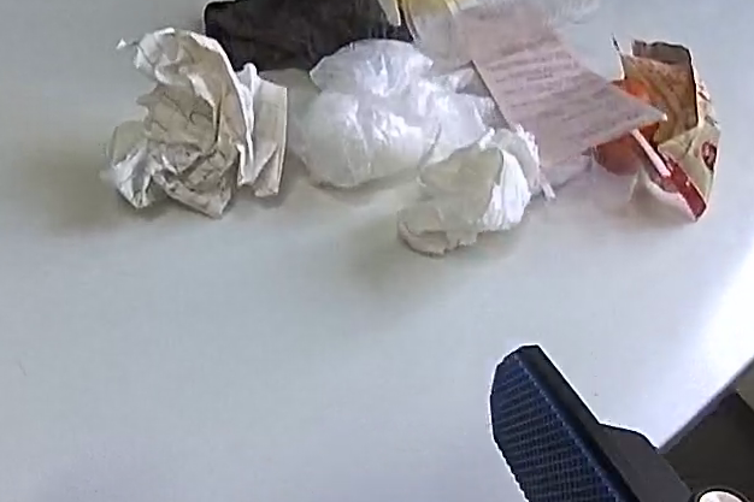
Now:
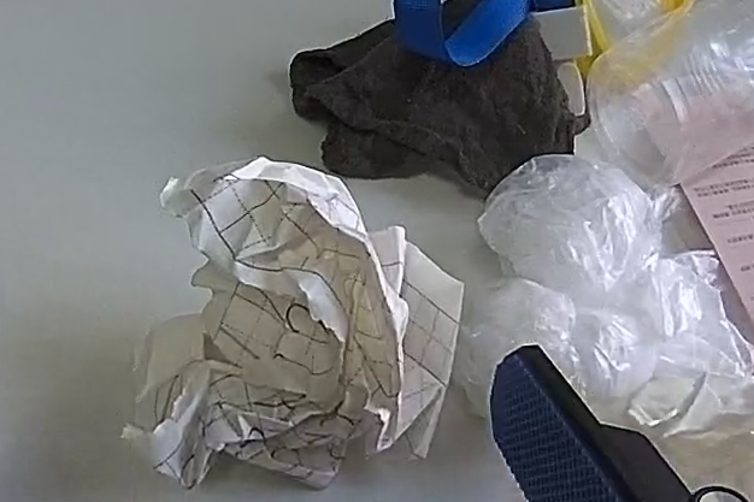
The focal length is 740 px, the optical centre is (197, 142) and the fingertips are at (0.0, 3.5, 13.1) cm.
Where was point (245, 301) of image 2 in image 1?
[164, 103]
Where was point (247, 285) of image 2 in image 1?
[162, 84]
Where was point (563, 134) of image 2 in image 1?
[377, 31]
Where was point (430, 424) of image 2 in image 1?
[276, 170]
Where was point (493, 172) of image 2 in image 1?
[326, 53]
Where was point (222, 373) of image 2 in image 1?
[154, 141]
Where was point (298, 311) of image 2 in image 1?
[192, 104]
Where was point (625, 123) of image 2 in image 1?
[434, 29]
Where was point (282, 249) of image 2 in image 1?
[180, 64]
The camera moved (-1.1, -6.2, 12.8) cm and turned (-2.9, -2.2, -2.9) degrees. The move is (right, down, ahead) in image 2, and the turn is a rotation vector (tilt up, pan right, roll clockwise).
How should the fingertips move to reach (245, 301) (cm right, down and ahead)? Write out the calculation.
In image 1: (164, 103)
Lens distortion: small
Corrected for the turn = (164, 103) rotated by (2.9, 2.2, 2.9) degrees = (195, 64)
Parallax in y = 64 - 301 = -237 px
Pixels from centre = 64 - 142 = -78 px
Depth = (focal length * move down - pixels from centre * move ahead) / parallax = (740 * (-6.2) - (-78) * 12.8) / (-237) = (-4588 - (-998.4)) / (-237) = -3589.6 / (-237) = 15.1 cm
Right of the camera = (x - centre x) * depth / focal length = (245 - 197) * 15.1 / 740 = 1.0 cm
Down from the camera = (y - centre y) * depth / focal length = (301 - 142) * 15.1 / 740 = 3.2 cm
From the fingertips = (right, down, depth) - fingertips = (1.0, 3.2, 15.1) - (0.0, 3.5, 13.1) = (1.0, -0.3, 2.0) cm
Between the fingers? no
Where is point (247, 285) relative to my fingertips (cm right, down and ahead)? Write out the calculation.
In image 1: (162, 84)
Lens distortion: small
Corrected for the turn = (162, 84) rotated by (2.9, 2.2, 2.9) degrees = (194, 45)
Parallax in y = 45 - 285 = -240 px
Pixels from centre = 45 - 142 = -97 px
Depth = (focal length * move down - pixels from centre * move ahead) / parallax = (740 * (-6.2) - (-97) * 12.8) / (-240) = (-4588 - (-1241.6)) / (-240) = -3346.4 / (-240) = 13.9 cm
Right of the camera = (x - centre x) * depth / focal length = (247 - 197) * 13.9 / 740 = 0.9 cm
Down from the camera = (y - centre y) * depth / focal length = (285 - 142) * 13.9 / 740 = 2.7 cm
From the fingertips = (right, down, depth) - fingertips = (0.9, 2.7, 13.9) - (0.0, 3.5, 13.1) = (0.9, -0.8, 0.8) cm
Between the fingers? maybe
